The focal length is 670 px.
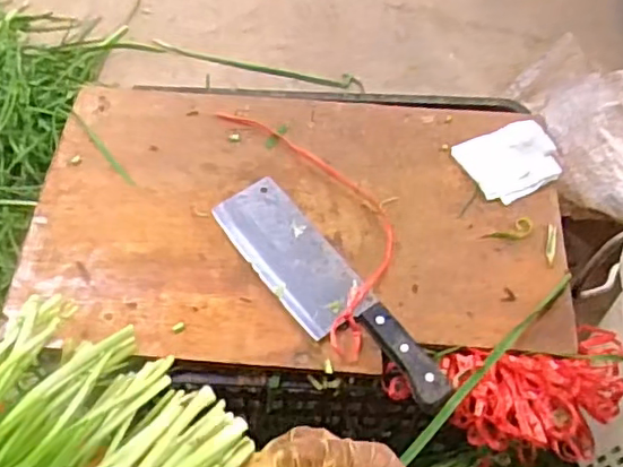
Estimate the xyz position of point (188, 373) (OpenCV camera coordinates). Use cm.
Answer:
(-10.7, 12.2, 58.2)

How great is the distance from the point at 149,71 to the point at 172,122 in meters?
0.44

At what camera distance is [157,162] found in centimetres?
68.6

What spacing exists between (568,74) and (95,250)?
533mm

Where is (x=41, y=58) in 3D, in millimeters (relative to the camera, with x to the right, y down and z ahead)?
(-445, -289, 1108)

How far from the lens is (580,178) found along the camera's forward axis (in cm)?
71.7

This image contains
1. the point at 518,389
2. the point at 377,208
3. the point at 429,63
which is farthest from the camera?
the point at 429,63

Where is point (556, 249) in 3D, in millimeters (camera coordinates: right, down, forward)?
(232, 15, 635)

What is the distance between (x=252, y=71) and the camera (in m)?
1.16

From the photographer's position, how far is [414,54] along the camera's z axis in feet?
4.07

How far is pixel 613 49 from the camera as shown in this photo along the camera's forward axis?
124.4 cm

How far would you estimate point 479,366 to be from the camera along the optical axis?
552 mm

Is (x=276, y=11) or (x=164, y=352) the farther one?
(x=276, y=11)

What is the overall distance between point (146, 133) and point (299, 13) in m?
0.65

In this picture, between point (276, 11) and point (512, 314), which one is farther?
point (276, 11)

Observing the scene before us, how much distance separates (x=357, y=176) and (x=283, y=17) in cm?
66.5

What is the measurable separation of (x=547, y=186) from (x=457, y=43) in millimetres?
653

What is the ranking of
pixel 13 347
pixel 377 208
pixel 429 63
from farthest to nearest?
1. pixel 429 63
2. pixel 377 208
3. pixel 13 347

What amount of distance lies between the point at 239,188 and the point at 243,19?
65.6 cm

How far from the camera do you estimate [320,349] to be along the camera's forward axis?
57.8 cm

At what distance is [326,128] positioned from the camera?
2.355 ft

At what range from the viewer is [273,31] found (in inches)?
48.20

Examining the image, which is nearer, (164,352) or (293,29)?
(164,352)
